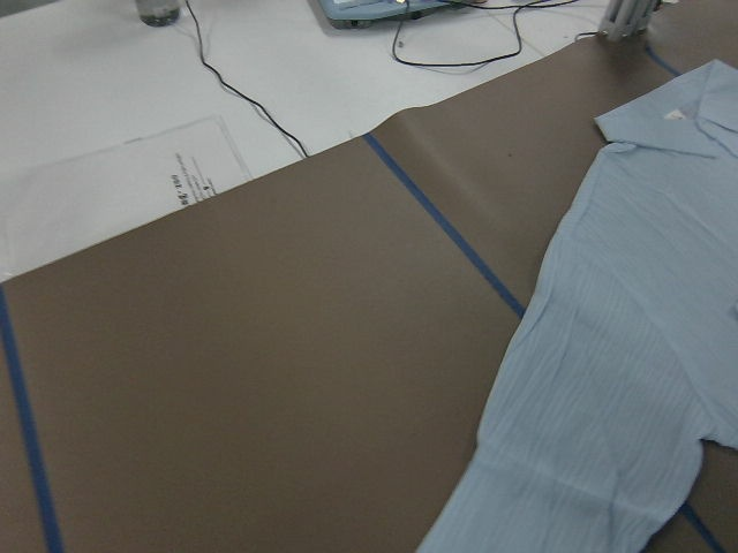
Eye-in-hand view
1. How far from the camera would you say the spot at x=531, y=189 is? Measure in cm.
57.3 centimetres.
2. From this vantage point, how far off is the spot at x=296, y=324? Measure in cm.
48.1 centimetres.
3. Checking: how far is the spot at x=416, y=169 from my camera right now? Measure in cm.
58.7 centimetres.
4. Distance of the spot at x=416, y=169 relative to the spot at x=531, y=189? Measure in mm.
124 millimetres.
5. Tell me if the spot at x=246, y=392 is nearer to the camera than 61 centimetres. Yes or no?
Yes.
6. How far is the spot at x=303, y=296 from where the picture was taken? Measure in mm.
497 millimetres.
